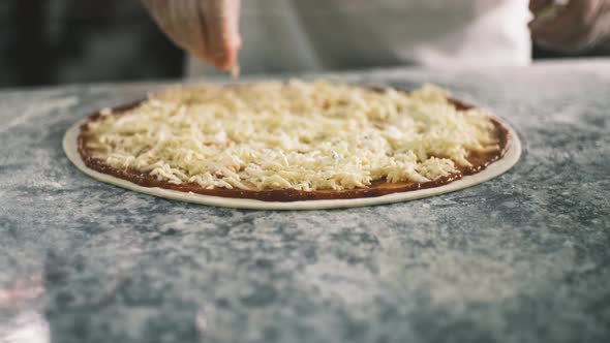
- I'd like the real length of the pizza, please.
- ~12.2 inches
- What's the distance to the pizza from the camera position?
- ~25.9 inches
